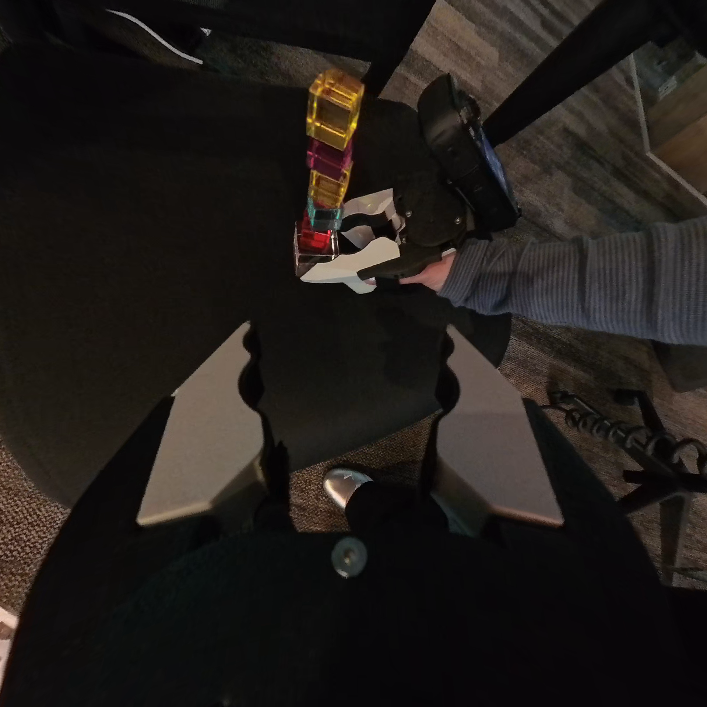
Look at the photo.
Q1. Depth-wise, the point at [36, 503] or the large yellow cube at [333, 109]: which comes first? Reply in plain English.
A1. Of the two, the point at [36, 503] and the large yellow cube at [333, 109], the one nearest the camera is the large yellow cube at [333, 109].

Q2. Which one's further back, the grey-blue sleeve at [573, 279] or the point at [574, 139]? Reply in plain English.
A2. Depth comparison of the grey-blue sleeve at [573, 279] and the point at [574, 139]: the farther is the point at [574, 139].

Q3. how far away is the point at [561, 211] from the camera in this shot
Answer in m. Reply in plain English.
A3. The camera sees the point at [561, 211] at a depth of 1.404 m.

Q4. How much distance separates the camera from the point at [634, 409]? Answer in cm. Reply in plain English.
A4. The point at [634, 409] appears at a camera distance of 120.7 cm.

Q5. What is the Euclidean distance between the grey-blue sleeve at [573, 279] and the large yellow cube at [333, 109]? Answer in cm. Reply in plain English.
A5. distance from the grey-blue sleeve at [573, 279] to the large yellow cube at [333, 109] is roughly 21.5 cm

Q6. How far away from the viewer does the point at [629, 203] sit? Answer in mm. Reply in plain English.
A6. The point at [629, 203] sits 1704 mm from the camera.

